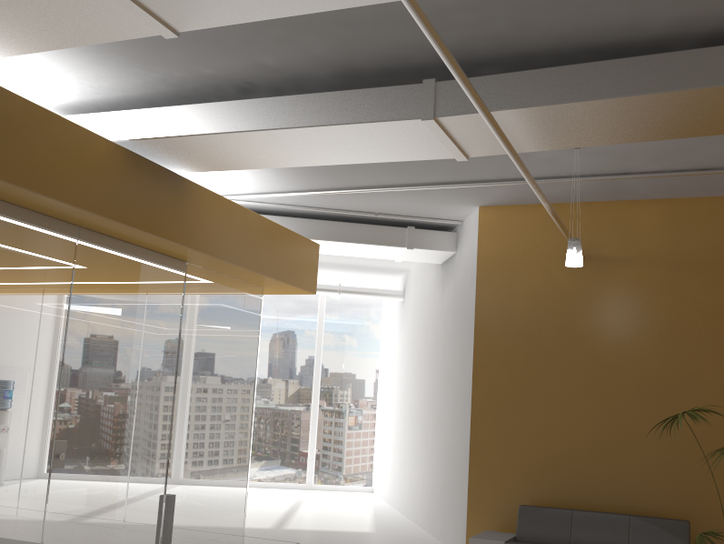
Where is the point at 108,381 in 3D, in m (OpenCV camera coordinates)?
(-2.48, 1.07, 7.92)

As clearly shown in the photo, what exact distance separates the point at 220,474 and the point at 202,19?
20.0ft

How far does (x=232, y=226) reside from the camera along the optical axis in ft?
29.8

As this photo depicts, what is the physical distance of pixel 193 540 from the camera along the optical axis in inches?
360

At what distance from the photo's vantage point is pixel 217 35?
6229 mm

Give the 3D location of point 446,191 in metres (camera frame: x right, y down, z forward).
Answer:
(1.05, -1.00, 10.04)

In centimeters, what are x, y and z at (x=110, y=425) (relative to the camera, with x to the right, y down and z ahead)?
(-247, 150, 793)

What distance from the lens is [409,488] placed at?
13.7 metres

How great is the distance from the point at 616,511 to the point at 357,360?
9455mm

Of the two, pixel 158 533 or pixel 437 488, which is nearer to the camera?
pixel 158 533

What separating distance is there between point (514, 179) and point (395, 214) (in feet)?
7.76

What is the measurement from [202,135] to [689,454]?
6.42 metres

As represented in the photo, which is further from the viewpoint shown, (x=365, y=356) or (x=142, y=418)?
(x=365, y=356)

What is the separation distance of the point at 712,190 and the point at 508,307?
109 inches

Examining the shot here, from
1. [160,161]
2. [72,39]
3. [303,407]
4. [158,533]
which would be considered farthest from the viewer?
[303,407]

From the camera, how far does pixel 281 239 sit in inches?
399

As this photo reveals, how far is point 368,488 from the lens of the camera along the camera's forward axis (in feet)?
58.1

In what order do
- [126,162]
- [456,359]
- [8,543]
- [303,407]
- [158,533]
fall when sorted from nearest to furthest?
[8,543], [126,162], [158,533], [456,359], [303,407]

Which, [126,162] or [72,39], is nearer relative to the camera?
[72,39]

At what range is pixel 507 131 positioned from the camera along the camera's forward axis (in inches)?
256

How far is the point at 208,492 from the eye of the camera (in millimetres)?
9441

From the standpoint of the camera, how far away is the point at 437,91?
20.7 ft

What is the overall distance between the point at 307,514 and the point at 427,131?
871cm
